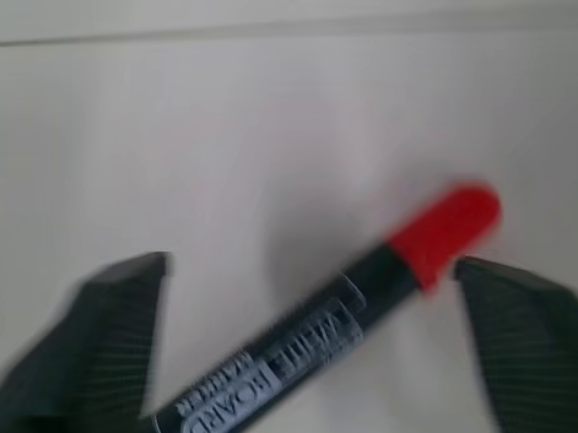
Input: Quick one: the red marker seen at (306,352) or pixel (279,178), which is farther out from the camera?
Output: pixel (279,178)
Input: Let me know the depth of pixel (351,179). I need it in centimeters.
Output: 14.2 cm
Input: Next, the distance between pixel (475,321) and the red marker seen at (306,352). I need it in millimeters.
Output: 39 mm
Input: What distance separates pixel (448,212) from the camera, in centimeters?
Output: 12.5 cm
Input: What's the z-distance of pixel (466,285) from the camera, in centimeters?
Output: 10.2 cm
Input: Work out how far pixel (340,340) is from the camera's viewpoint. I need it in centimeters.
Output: 11.5 cm
